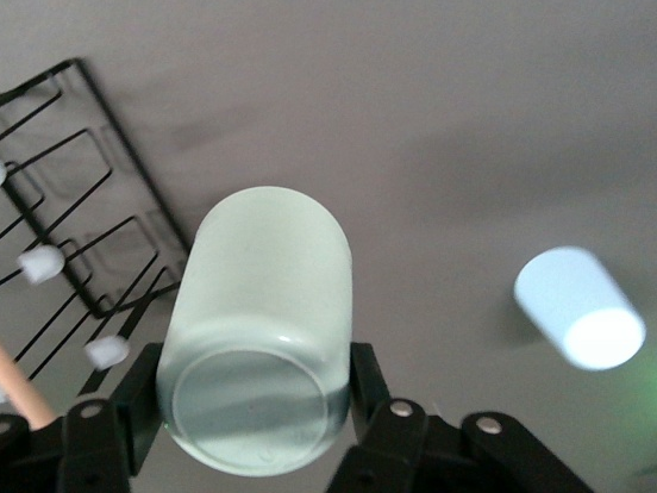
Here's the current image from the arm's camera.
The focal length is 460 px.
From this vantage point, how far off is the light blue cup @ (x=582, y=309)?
approximately 13.9 inches
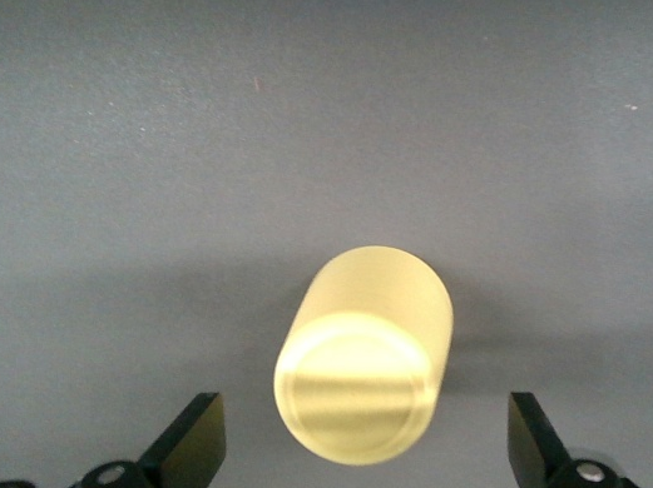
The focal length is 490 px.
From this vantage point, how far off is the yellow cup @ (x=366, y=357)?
approximately 6.3 inches
